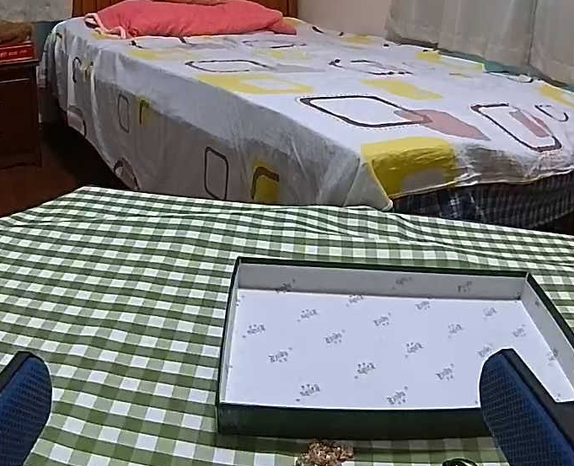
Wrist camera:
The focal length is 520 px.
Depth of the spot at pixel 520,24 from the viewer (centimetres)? 182.5
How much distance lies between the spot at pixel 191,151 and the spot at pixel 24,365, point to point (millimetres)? 1111
